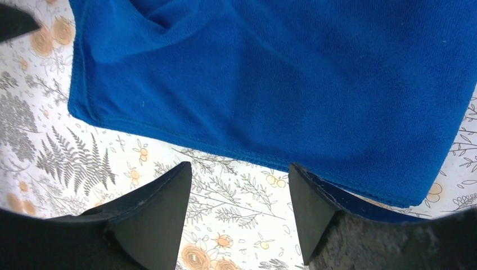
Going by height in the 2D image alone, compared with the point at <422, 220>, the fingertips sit higher.
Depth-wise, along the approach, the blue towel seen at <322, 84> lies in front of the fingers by 7 cm.
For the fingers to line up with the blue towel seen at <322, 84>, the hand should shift 6 cm right.
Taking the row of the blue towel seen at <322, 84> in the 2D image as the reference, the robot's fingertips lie below it.
